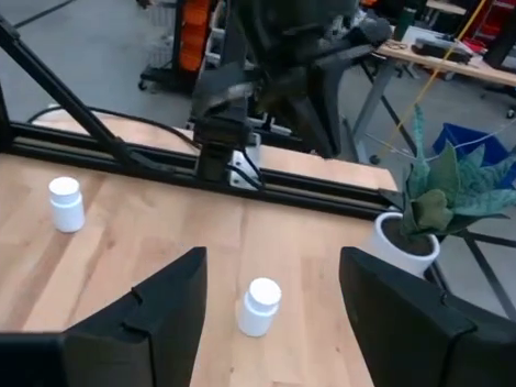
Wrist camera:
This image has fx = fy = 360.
Would the round cap near (64,186) remain out ahead of the end effector after it moves 20 centimetres forward? (yes/no)
Yes
Would the plant pot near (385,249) remain out ahead of the end effector after it moves 70 centimetres forward? (yes/no)
No
Is the round cap near (64,186) found on the right side of the jaws from the camera's view? (yes/no)
No
How far must the arm move sideways so the gripper is aligned with the plant pot? Reply in plain English.
19.8 centimetres right or so.
